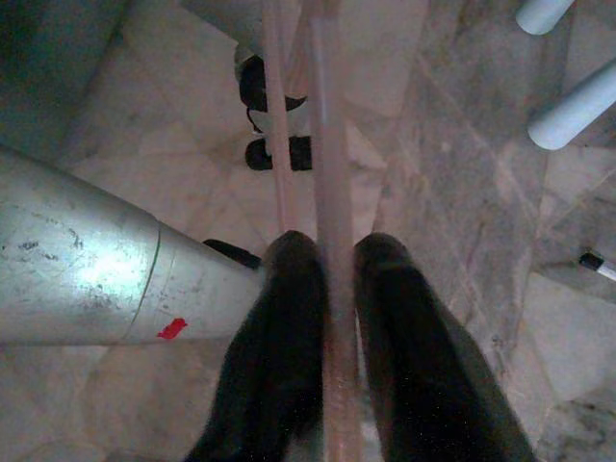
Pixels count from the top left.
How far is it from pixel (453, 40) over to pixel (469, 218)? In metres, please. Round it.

about 0.38m

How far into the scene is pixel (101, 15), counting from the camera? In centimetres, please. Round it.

about 89cm

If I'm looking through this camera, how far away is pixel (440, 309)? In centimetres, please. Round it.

about 7cm

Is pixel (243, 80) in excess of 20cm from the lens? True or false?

true

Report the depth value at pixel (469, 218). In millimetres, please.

about 739mm

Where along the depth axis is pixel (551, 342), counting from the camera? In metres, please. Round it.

about 0.69m

